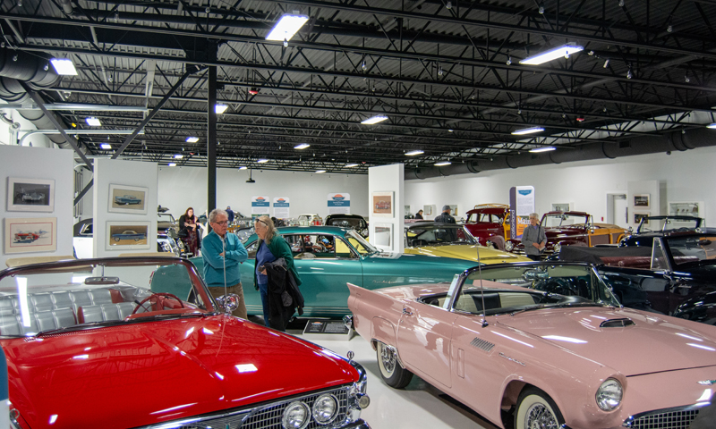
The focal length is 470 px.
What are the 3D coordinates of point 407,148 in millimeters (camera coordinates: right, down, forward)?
(2834, -3753, 27031)

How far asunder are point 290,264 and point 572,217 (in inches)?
759

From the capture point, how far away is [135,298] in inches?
130

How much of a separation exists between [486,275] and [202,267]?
4159mm

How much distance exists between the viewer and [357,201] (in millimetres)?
37531

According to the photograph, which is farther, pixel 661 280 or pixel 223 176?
pixel 223 176

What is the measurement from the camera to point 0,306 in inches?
103

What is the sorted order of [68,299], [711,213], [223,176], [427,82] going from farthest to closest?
[223,176] > [711,213] > [427,82] > [68,299]

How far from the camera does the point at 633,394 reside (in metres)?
2.31

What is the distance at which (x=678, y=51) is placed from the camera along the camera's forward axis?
9461mm

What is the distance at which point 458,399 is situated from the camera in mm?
3223

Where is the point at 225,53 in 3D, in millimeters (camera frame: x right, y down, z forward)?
(-3487, -4238, 12430)

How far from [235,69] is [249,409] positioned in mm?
13238

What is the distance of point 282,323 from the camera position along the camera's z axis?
545 cm

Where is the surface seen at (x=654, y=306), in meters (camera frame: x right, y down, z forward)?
(3.06, 0.95, 4.89)

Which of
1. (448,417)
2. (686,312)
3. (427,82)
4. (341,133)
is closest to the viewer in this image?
(448,417)

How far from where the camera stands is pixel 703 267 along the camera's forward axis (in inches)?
189

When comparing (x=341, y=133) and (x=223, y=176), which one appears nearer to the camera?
(x=341, y=133)

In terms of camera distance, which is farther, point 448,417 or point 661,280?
point 661,280

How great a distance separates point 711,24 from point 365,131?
13.2 m

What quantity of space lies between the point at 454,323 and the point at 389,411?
1.00 m

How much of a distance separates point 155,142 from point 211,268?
21320 mm

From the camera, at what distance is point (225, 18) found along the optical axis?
9.14m
